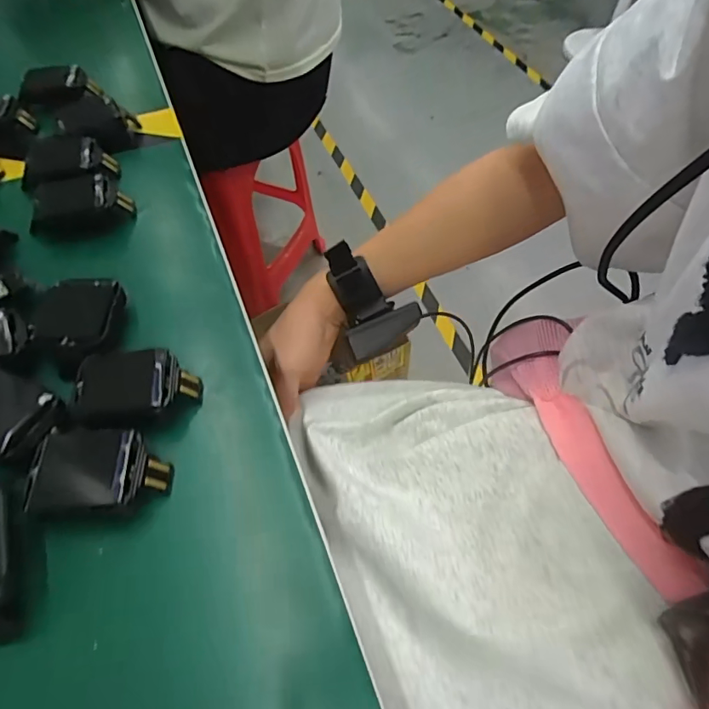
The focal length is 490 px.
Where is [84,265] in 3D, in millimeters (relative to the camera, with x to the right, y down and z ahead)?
(-142, -47, 256)

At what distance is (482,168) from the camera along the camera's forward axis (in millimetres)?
366

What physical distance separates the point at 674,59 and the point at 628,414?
7.13 inches

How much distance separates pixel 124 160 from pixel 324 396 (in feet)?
0.738

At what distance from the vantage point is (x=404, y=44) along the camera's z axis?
1.926m

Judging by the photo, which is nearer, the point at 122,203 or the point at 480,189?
the point at 122,203

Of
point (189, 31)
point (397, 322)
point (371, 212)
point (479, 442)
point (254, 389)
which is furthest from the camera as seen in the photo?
point (371, 212)

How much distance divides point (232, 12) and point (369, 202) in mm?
792

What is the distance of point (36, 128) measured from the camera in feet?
1.062

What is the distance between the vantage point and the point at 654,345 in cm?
26.2

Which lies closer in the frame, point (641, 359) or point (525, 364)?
point (641, 359)

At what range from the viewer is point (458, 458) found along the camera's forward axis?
341 mm

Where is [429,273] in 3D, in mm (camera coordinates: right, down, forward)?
(63, -68, 411)

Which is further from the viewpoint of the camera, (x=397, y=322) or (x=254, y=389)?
(x=397, y=322)

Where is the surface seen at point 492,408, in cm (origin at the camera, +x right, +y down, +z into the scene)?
(10.3, 4.0, 36.1)

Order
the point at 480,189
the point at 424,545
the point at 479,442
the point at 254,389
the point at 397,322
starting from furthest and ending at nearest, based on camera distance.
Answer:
the point at 397,322 → the point at 480,189 → the point at 479,442 → the point at 424,545 → the point at 254,389

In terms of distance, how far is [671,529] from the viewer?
9.16 inches

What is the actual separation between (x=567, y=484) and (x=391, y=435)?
0.136 m

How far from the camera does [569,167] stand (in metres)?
0.305

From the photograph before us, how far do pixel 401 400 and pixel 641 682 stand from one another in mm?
224

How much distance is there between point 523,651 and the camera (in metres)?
0.261

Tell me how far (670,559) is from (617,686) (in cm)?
6.9

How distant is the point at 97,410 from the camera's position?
0.201 meters
